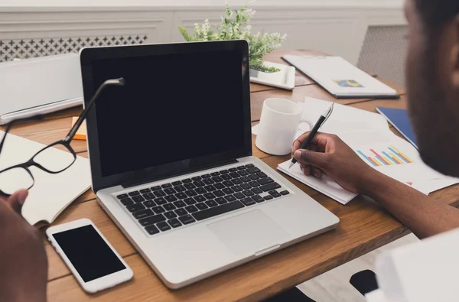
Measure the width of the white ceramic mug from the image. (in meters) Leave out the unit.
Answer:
0.066
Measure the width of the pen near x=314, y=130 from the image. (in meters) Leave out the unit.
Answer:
0.009
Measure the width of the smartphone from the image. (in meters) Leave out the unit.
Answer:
0.061
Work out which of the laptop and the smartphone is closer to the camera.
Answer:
smartphone
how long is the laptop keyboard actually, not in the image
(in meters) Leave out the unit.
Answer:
0.228
